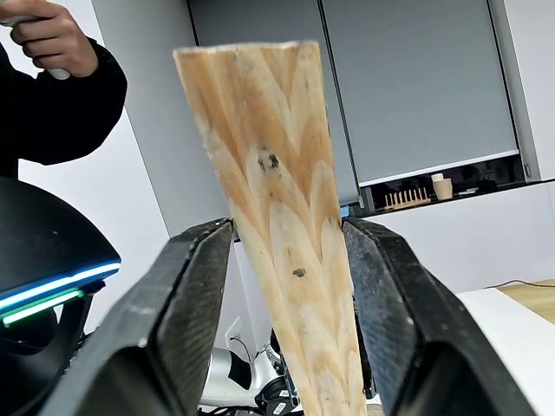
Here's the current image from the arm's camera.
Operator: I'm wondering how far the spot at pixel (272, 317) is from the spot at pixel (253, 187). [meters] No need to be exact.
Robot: 0.05 m
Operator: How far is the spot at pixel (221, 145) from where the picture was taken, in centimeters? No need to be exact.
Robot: 8 cm
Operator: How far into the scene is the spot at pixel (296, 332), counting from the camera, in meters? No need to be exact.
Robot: 0.11 m
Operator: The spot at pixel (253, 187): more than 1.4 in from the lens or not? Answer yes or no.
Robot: Yes
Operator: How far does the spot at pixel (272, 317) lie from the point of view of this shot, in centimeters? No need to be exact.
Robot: 11 cm
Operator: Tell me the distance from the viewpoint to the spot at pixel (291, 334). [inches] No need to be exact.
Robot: 4 in
